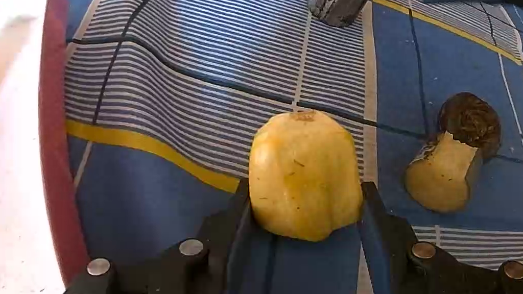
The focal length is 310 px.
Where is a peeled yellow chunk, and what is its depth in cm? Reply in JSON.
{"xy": [304, 175], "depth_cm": 9.6}
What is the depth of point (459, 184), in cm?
12.1
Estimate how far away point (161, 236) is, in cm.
9.2
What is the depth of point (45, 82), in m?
0.089
